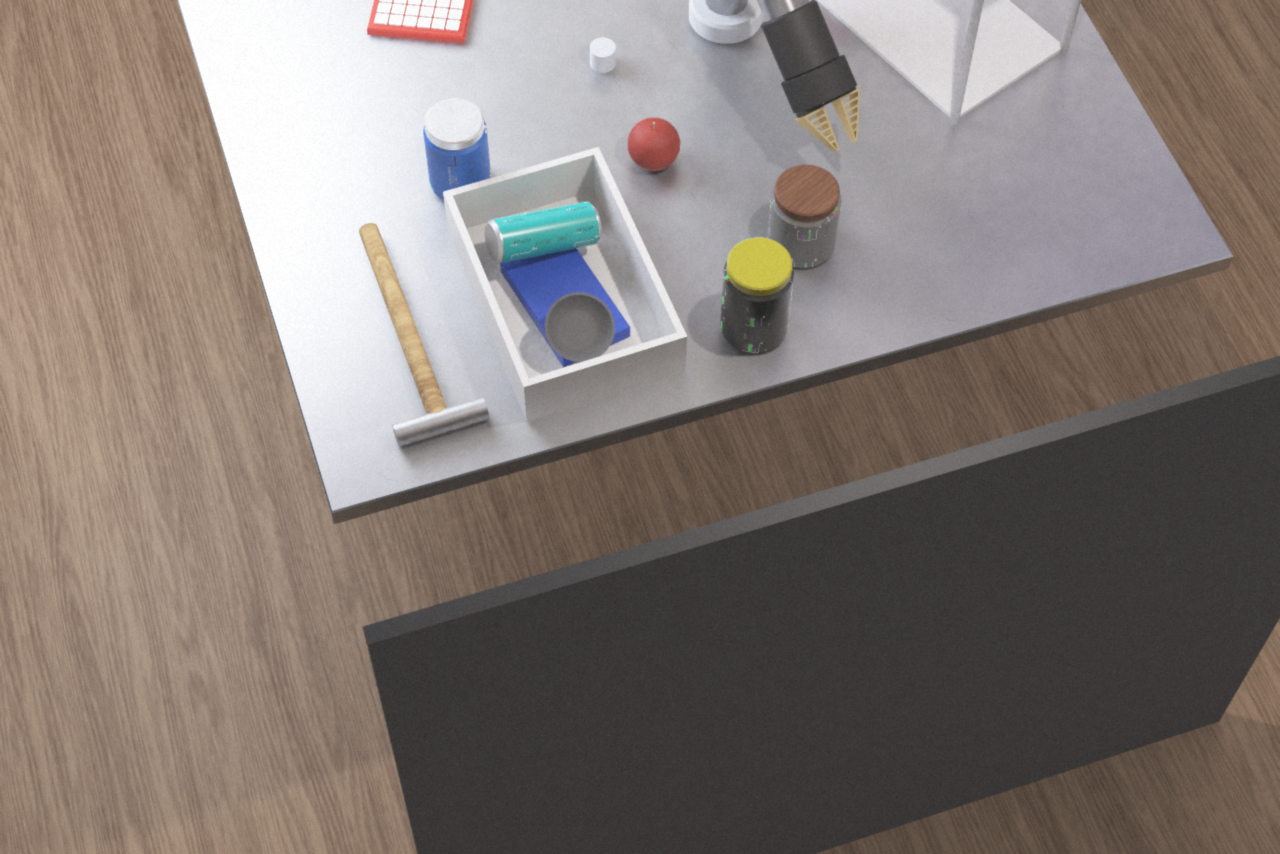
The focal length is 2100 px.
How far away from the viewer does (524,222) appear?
2.504 metres

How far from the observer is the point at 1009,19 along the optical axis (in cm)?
278.7

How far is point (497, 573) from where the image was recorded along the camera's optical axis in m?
3.176

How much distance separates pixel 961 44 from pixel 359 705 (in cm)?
126.8

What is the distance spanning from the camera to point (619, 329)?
8.200ft

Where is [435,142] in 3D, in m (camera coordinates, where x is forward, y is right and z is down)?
(2.537, -0.247, -0.344)

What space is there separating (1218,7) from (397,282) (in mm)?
1921

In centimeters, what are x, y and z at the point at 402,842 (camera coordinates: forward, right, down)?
(295.0, -33.4, 58.4)

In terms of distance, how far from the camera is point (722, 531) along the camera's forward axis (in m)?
2.050

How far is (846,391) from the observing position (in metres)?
3.351

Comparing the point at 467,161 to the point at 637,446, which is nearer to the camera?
the point at 467,161

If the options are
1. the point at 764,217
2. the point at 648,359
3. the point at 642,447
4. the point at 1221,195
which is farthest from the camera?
the point at 1221,195

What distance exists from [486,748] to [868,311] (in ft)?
2.339

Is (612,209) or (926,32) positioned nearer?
(612,209)

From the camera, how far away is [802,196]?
98.50 inches

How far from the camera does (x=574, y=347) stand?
2.480 m

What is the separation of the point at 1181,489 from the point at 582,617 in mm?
702
